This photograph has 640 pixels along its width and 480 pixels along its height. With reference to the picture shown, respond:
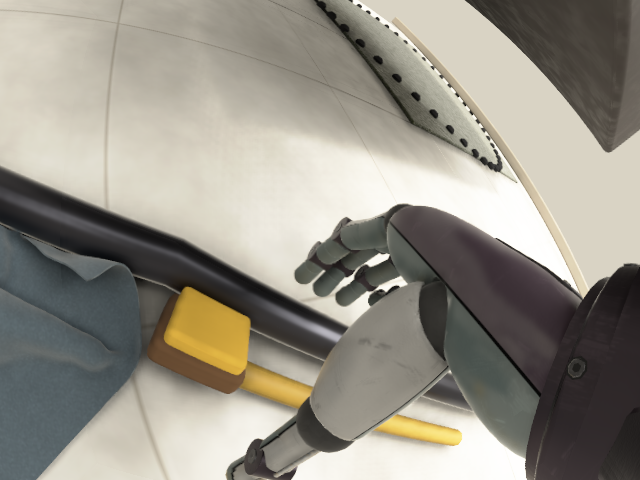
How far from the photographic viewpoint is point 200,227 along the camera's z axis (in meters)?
0.260

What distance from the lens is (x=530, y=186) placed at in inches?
61.71

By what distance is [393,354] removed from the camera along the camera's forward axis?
79 millimetres

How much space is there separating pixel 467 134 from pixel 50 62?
1.377 meters

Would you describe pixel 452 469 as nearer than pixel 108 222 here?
No

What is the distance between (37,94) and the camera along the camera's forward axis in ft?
0.673

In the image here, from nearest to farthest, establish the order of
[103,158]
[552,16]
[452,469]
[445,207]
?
1. [103,158]
2. [452,469]
3. [552,16]
4. [445,207]

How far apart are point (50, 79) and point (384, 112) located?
0.657 meters

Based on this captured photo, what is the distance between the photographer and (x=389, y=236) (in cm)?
11.8

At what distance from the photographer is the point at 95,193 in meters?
0.211

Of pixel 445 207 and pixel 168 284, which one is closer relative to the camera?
pixel 168 284

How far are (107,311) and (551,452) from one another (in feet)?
0.740

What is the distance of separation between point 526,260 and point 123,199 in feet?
0.850

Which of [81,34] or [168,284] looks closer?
[168,284]

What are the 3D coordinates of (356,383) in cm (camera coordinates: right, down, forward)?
(1.0, 3.9, 8.3)

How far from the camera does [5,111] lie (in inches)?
6.97

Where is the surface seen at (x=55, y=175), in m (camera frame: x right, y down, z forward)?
(-0.203, -0.049, 0.193)

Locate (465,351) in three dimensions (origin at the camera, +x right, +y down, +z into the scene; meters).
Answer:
(0.032, 0.024, 0.065)

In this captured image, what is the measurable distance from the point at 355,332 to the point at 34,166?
26.1 cm

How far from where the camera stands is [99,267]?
15.6 cm

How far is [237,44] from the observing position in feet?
1.542

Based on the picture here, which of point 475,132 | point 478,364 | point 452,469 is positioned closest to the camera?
point 478,364

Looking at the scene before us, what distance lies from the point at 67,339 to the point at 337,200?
1.066 ft
